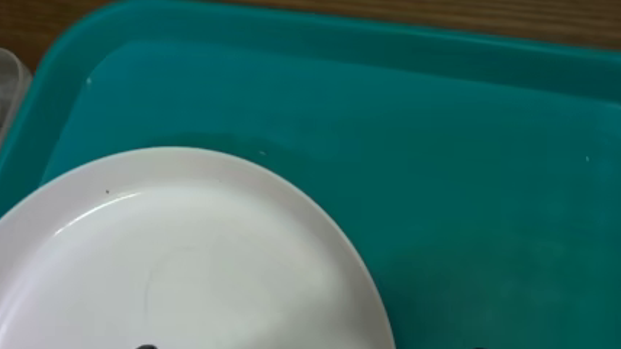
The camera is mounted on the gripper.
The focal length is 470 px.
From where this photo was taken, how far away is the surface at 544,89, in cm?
20.5

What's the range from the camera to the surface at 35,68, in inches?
10.0

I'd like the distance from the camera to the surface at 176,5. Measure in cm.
23.3

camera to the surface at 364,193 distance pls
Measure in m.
0.201

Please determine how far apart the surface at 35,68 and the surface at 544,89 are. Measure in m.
0.254

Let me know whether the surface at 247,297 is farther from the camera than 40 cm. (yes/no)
No.

